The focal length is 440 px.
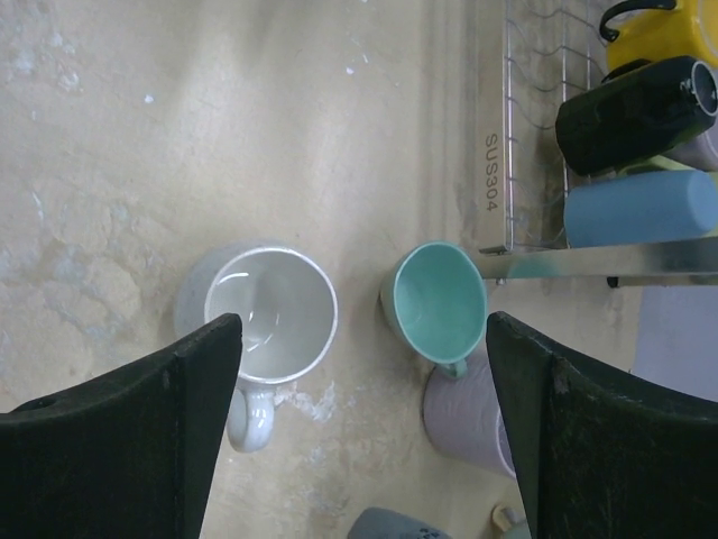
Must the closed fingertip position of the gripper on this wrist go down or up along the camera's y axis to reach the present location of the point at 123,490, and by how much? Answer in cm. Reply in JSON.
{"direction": "down", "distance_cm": 2.2}

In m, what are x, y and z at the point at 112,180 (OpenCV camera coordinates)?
(-0.167, -0.062, 0.287)

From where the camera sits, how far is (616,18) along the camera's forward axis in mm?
465

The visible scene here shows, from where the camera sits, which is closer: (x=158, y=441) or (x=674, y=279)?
(x=158, y=441)

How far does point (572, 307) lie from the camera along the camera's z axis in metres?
0.506

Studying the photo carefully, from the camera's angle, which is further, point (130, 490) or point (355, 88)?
point (355, 88)

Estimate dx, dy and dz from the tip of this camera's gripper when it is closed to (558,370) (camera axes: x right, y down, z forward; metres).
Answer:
(0.043, 0.005, -0.054)

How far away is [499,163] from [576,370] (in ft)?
0.971

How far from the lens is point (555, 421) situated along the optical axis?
0.315ft

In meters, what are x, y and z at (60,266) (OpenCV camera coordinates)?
(-0.190, -0.005, 0.270)

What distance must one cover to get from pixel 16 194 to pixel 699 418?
1.095 feet

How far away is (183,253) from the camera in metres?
0.306

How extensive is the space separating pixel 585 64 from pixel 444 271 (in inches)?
14.70

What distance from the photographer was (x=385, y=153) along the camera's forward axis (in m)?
0.391

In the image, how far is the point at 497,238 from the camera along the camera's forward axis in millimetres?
357

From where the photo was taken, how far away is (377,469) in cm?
37.1

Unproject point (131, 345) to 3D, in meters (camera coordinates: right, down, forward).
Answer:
(-0.154, 0.046, 0.287)

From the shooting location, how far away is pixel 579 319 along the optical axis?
1.677ft

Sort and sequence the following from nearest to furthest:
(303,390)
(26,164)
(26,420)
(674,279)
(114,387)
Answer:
(26,420), (114,387), (26,164), (303,390), (674,279)

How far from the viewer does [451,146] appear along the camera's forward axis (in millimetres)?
429

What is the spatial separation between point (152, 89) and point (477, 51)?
0.320 meters

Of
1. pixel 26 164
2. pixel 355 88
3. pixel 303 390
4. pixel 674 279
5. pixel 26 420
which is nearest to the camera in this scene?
pixel 26 420

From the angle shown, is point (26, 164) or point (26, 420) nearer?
point (26, 420)

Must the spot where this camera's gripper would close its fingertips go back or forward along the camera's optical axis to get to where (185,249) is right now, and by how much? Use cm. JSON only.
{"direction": "forward", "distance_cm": 15.7}

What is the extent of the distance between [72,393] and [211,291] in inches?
5.83

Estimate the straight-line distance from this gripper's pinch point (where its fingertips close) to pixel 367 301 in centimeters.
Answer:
22.5

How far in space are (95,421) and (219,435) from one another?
6.1cm
